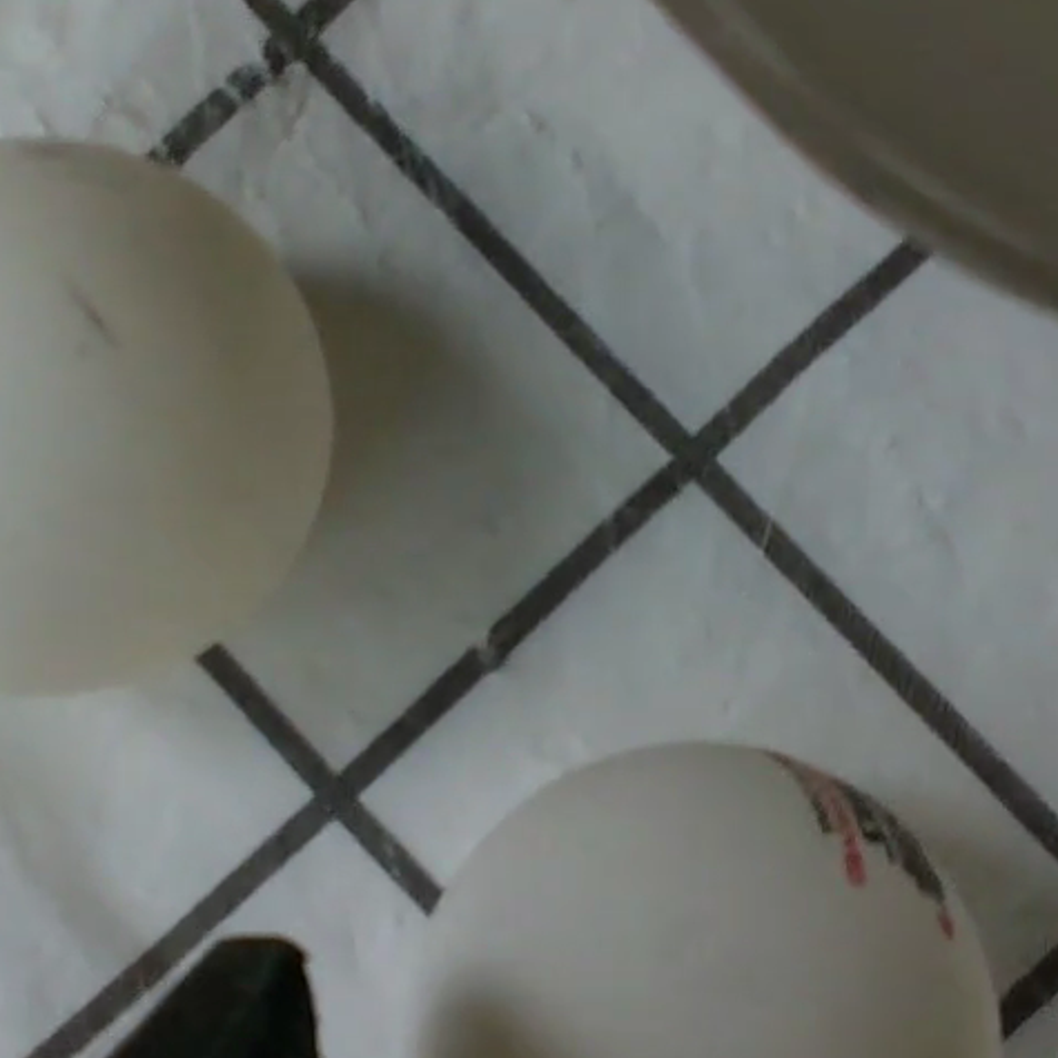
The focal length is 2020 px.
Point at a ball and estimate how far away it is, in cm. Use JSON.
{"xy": [36, 373], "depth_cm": 13.3}
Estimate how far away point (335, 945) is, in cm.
16.8
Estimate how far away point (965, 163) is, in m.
0.070
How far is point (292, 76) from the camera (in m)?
0.170
